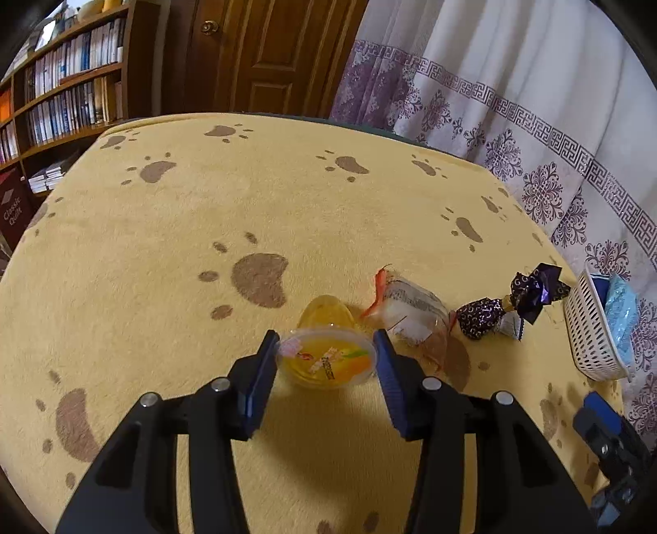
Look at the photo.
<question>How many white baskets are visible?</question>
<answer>There is one white basket.</answer>
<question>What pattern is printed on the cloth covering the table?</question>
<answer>The cloth is printed with brown paw prints.</answer>
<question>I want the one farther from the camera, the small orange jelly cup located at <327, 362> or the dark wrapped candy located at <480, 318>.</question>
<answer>The dark wrapped candy.</answer>
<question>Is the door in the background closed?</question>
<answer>Yes, it is closed.</answer>
